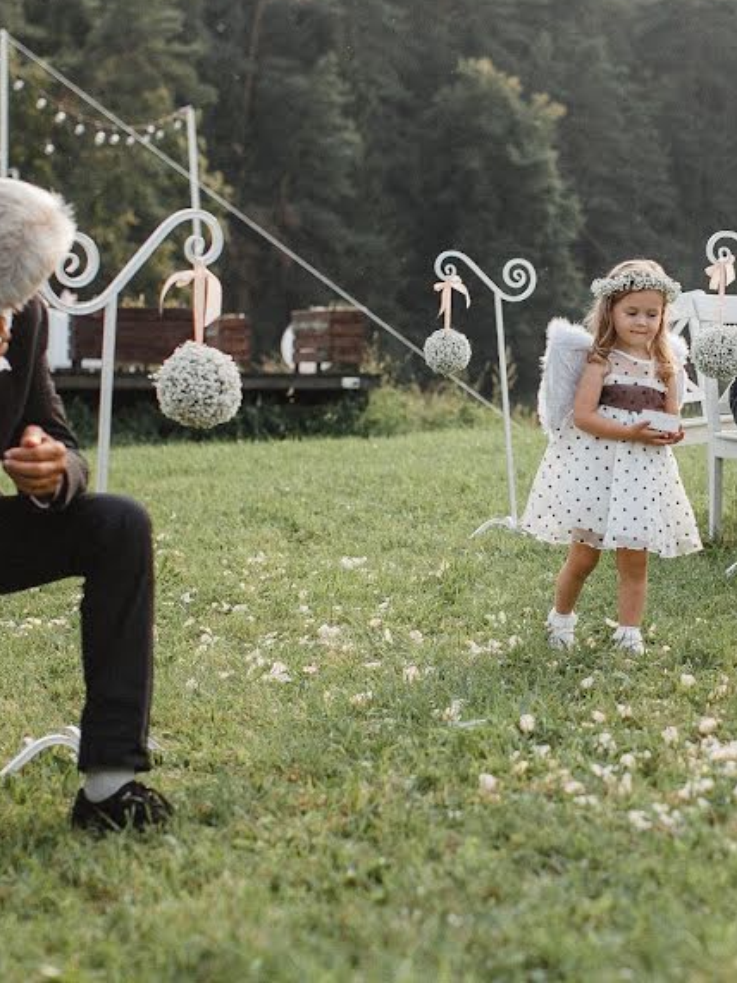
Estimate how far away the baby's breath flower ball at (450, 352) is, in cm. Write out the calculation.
Endpoints: (423, 351), (472, 351)
Physical size ≈ 20.8 cm
Size in the image = 472 - 423 = 49 px
Focal length ≈ 1580 px
Depth = focal length * physical size / size in the image = 1580 * 20.8 / 49 = 670.7 cm
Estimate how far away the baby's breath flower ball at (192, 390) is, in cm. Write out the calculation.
Endpoints: (197, 341), (197, 430)
Physical size ≈ 17.7 cm
Size in the image = 430 - 341 = 89 px
Depth = focal length * physical size / size in the image = 1580 * 17.7 / 89 = 314.2 cm
